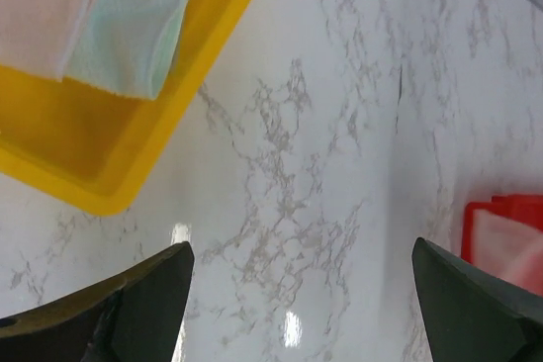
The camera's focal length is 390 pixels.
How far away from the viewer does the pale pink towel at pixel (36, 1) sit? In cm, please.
20.6 cm
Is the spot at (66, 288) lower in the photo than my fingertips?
yes
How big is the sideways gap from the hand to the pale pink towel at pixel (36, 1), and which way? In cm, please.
14.2 cm left
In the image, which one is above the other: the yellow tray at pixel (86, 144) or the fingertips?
the yellow tray at pixel (86, 144)
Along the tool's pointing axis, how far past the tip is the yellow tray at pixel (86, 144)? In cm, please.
12.8 cm
